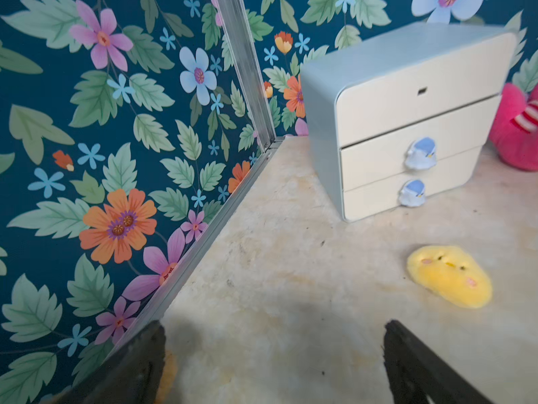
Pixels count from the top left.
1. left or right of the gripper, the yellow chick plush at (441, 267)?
right
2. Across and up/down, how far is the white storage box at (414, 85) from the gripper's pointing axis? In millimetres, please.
127 millimetres to the right / 85 millimetres up
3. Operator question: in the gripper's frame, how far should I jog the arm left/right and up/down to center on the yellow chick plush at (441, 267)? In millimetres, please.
149 millimetres to the right / 57 millimetres down
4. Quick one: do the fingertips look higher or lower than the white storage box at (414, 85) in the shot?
lower
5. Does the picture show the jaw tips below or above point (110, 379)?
above
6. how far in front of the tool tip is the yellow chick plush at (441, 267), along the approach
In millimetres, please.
about 99 millimetres
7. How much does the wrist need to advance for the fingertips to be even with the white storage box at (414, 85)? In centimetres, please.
about 17.5 centimetres
